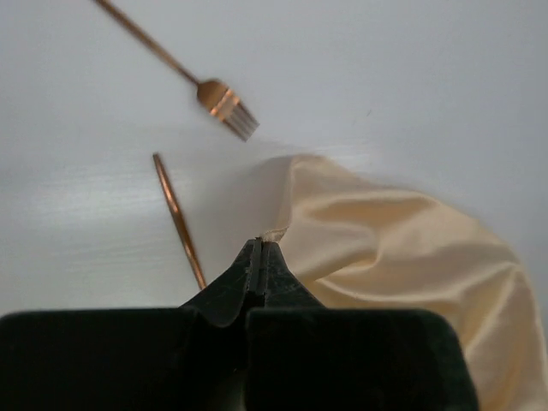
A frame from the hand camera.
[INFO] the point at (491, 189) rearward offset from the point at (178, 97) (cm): 7.4
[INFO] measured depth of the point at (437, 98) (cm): 33.3
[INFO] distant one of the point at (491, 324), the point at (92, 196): point at (491, 324)
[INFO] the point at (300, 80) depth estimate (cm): 30.4
